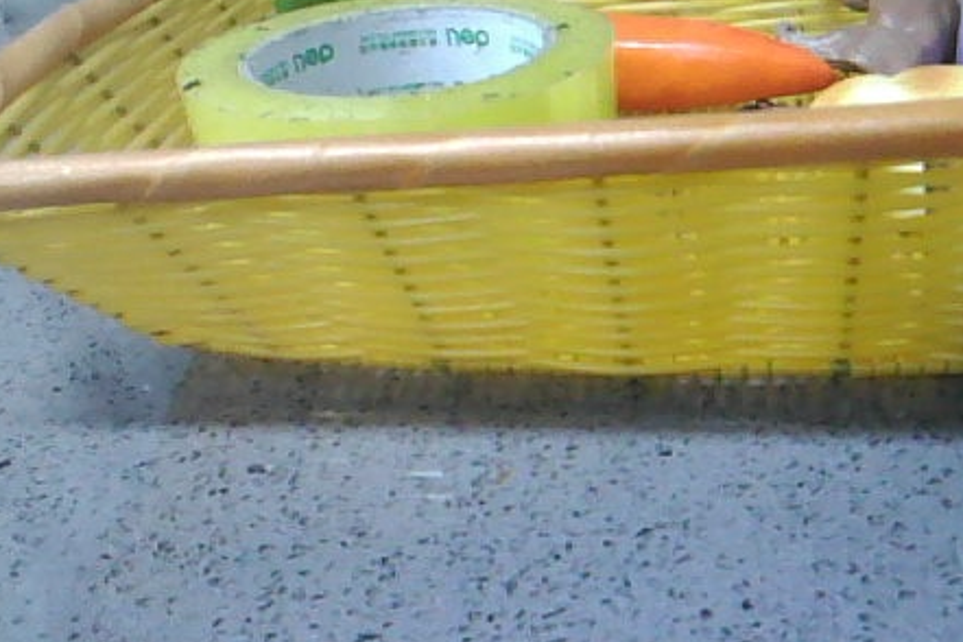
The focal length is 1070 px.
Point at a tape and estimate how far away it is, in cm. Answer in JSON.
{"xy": [413, 60], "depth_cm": 31.3}
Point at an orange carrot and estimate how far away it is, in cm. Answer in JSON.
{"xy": [675, 64], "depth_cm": 34.3}
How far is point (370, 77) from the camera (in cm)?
31.0
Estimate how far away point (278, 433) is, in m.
0.245
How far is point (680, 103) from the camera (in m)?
0.349
